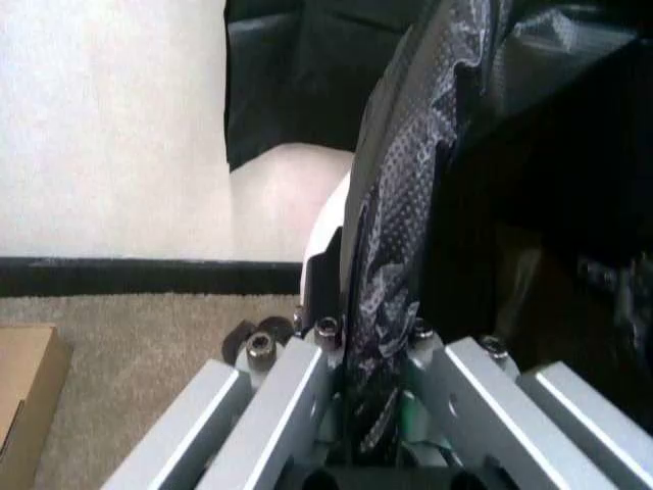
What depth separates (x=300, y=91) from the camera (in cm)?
34.2

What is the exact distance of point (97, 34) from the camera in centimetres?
30.5

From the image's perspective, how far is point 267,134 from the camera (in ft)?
1.172

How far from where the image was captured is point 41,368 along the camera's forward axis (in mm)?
348

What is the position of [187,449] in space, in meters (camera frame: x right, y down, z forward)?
(-0.027, 0.030, 0.063)

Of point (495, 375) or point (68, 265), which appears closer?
point (495, 375)

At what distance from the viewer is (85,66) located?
31.7cm

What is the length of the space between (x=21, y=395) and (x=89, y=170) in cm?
18.6

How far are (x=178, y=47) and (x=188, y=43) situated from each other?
0.035 feet

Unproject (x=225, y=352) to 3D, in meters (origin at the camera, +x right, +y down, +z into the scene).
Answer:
(-0.137, 0.111, 0.461)

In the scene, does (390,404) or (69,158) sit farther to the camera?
(69,158)

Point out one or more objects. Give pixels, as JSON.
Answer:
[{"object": "trash bin", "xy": [329, 218]}]

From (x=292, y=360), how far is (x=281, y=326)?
434 mm

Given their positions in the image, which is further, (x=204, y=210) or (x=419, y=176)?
(x=204, y=210)

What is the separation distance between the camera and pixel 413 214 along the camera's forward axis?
0.081 metres

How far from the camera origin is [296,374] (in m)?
0.077

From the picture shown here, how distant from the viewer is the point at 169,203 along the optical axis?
1.364 feet

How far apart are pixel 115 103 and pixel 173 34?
8.6 cm
